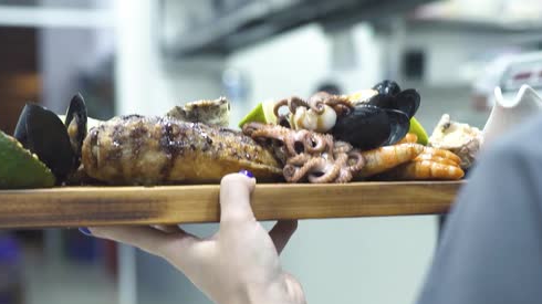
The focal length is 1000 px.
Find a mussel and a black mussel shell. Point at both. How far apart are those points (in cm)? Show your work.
Mussel: pixel (53, 135), depth ≈ 66.0 cm
Black mussel shell: pixel (371, 127), depth ≈ 71.1 cm
Difference across the image ≈ 21.2 cm
Depth difference = 71.1 − 66.0 = 5.1 cm
Straight-line distance = √(difference across the image² + depth difference²) = √(21.2² + 5.1²) = 21.8 cm
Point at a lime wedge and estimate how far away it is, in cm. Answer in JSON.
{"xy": [261, 114], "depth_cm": 75.7}
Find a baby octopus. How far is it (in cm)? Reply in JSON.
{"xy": [310, 154], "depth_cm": 69.1}
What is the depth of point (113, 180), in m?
0.675
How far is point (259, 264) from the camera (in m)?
0.633
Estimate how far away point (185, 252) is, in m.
0.668
